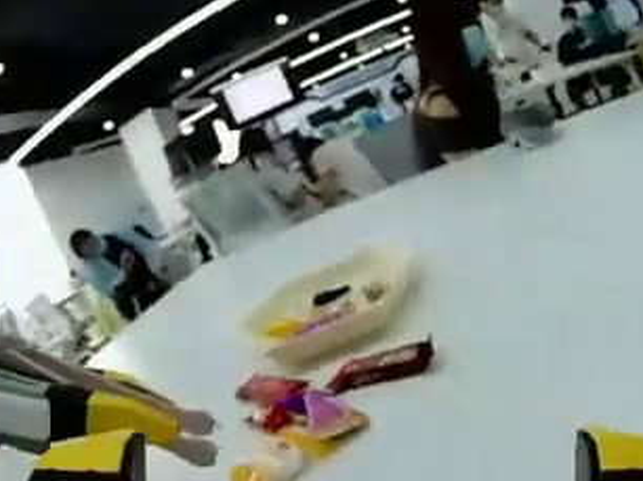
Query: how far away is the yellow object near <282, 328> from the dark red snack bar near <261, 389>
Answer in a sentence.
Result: Measured in 3D, the distance from the dark red snack bar near <261, 389> to the yellow object near <282, 328> is 10.3 centimetres.
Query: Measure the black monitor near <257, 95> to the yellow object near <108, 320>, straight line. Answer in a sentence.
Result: As the crow flies, the black monitor near <257, 95> to the yellow object near <108, 320> is 237.2 centimetres.
